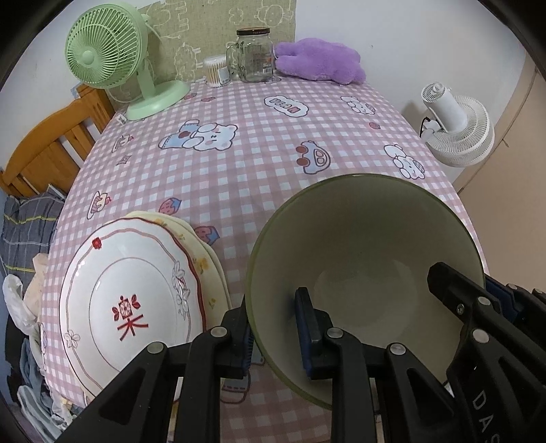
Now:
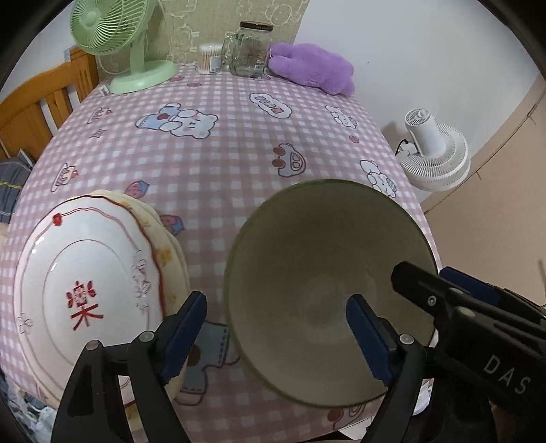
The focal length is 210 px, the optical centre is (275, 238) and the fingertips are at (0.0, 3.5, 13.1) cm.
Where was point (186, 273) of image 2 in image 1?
[224, 278]
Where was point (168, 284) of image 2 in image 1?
[207, 290]
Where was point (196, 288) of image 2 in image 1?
[236, 291]
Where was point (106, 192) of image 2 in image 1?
[140, 213]
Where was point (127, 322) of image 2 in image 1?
[171, 328]
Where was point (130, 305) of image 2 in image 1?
[173, 313]
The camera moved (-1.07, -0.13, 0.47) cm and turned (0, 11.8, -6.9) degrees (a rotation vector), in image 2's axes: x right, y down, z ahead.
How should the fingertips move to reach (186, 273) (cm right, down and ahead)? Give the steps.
Match in image 1: (224, 278)
Lens distortion: too large to triangulate
Estimated depth ≈ 14.3 cm
Right of the camera ≈ -6.5 cm
Down from the camera ≈ 2.6 cm
From the fingertips = (right, down, depth) − fingertips = (-6.5, 2.6, 14.3) − (0.0, 3.5, 13.1) = (-6.5, -0.9, 1.2) cm
Between the fingers? no
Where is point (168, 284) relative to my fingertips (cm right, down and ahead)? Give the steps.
Match in image 1: (207, 290)
Lens distortion: too large to triangulate
Estimated depth ≈ 12.7 cm
Right of the camera ≈ -7.2 cm
Down from the camera ≈ 3.1 cm
From the fingertips = (right, down, depth) − fingertips = (-7.2, 3.1, 12.7) − (0.0, 3.5, 13.1) = (-7.2, -0.4, -0.4) cm
Between the fingers? no
